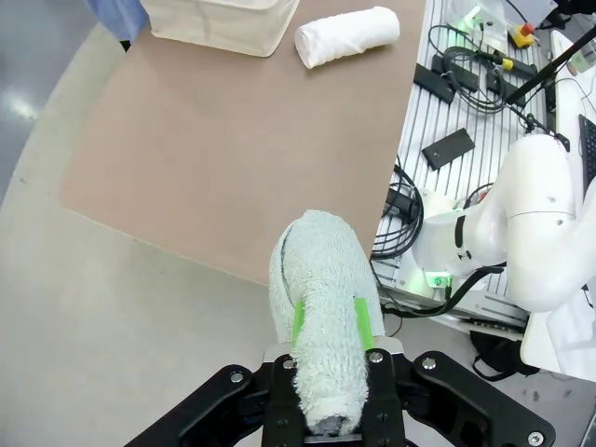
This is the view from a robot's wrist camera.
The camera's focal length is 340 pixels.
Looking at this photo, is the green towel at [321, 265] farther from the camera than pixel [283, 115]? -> no
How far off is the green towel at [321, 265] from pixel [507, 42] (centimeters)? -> ~119.5 centimeters
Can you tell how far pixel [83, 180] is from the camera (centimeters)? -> ~54.4 centimeters
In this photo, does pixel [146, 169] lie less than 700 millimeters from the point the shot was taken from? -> yes
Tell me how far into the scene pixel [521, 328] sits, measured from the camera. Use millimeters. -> ~735 millimeters
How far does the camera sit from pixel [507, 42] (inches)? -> ~34.0 inches
